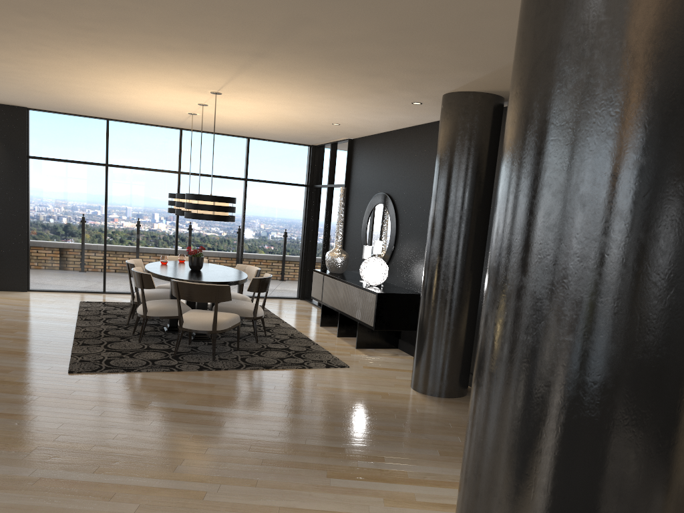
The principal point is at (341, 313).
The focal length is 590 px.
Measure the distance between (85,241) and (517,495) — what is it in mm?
9227

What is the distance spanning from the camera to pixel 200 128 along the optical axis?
934 cm

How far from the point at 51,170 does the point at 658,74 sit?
943cm

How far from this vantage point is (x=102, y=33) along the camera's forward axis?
424 cm

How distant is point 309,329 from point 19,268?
4643 millimetres

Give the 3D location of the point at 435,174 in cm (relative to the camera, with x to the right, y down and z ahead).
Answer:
(85, -127, 539)

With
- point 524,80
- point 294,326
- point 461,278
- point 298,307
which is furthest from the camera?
point 298,307

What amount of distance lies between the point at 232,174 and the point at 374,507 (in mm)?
7745

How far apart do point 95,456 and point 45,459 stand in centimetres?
28

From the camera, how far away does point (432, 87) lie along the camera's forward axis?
16.5 ft

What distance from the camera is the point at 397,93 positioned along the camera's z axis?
5.43 m

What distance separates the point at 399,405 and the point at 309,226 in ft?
19.4

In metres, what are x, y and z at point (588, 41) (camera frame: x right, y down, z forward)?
(0.53, -0.58, 1.26)

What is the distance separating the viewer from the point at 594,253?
131 cm

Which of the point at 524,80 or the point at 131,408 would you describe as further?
the point at 131,408

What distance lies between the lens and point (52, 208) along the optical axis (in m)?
9.09

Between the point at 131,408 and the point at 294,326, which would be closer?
the point at 131,408

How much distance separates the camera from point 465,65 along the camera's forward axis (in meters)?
4.24

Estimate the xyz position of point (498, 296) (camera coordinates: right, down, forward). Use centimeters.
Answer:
(39, -4, 147)

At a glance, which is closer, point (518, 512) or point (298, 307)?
point (518, 512)

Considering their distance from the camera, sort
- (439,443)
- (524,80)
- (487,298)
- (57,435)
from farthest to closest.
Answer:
(439,443)
(57,435)
(487,298)
(524,80)

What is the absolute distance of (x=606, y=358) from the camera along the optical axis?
134 cm

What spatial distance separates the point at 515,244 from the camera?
141 centimetres
